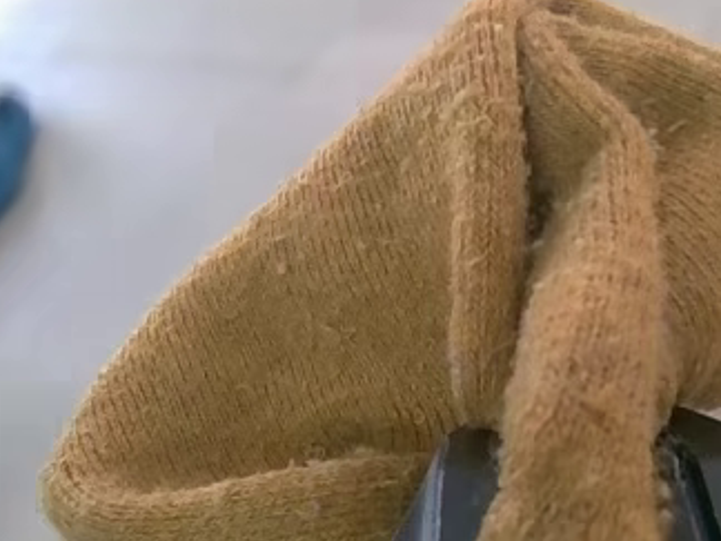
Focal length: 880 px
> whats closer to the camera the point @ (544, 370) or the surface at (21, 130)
The point @ (544, 370).
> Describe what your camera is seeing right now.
A mustard-yellow knitted fabric item hangs in folds at dark gripper fingers, against a blurry pale background with a bit of blue at the left edge.
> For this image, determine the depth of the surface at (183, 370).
10.8 cm.
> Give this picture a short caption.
Mustard knit fabric in a gripper
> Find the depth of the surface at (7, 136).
47.1 cm.
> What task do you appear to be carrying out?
I seem to be picking up or moving a piece of knitted fabric.
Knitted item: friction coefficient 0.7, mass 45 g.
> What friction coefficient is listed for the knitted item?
0.7
